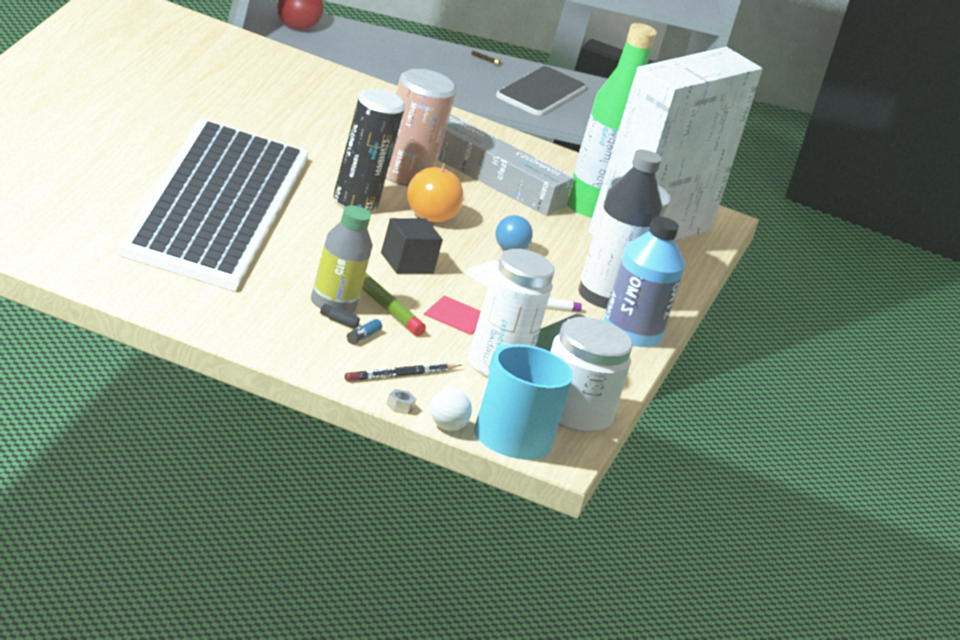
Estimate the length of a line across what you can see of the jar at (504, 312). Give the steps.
Physical size ≈ 6.3 cm
Edges: (483, 306), (541, 323)
Size in pixels = √((541 − 483)² + (323 − 306)²) = 60 px
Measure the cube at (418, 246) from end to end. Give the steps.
Physical size ≈ 6.6 cm
Edges: (382, 246), (441, 246)
Size in pixels = 441 − 382 = 59 px
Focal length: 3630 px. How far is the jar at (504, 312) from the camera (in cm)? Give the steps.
Depth = focal length × physical size ÷ size in pixels = 3630 × 6.3 ÷ 60 = 381.1 cm
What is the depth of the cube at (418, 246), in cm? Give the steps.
Depth = focal length × physical size ÷ size in pixels = 3630 × 6.6 ÷ 59 = 406.1 cm
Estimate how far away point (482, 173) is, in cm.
420.2
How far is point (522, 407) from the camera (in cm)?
363.5
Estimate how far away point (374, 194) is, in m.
4.048
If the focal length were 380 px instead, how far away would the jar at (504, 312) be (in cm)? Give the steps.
Depth = focal length × physical size ÷ size in pixels = 380 × 6.3 ÷ 60 = 39.9 cm
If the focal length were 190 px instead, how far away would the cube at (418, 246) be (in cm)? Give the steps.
Depth = focal length × physical size ÷ size in pixels = 190 × 6.6 ÷ 59 = 21.3 cm
